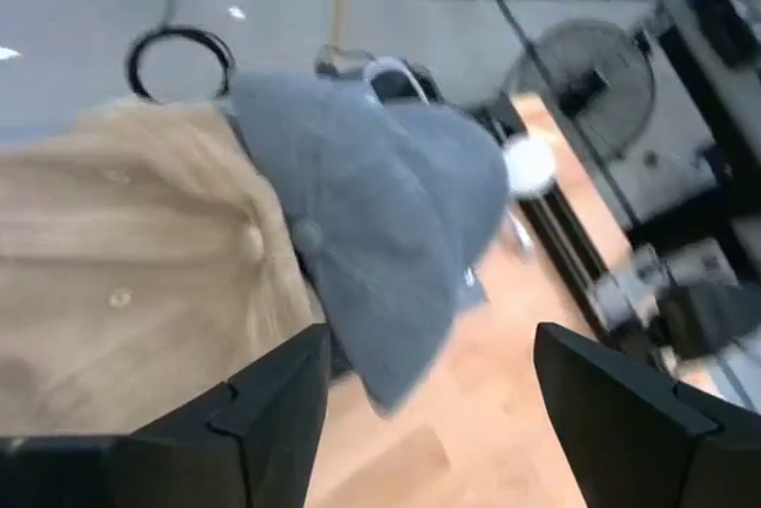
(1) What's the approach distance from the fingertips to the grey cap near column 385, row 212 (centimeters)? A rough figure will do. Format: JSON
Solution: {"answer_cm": 12}
